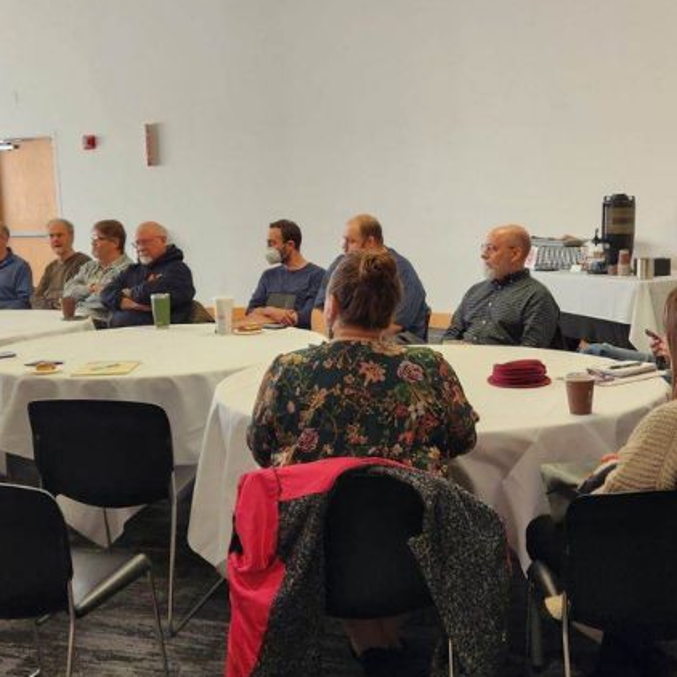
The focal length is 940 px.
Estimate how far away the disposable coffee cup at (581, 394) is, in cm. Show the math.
Edge pixels: (579, 373), (579, 416)
True size: about 11.7 cm
Size in pixels = 416 - 373 = 43 px
Depth = focal length * true size / size in pixels = 940 * 11.7 / 43 = 255.8 cm
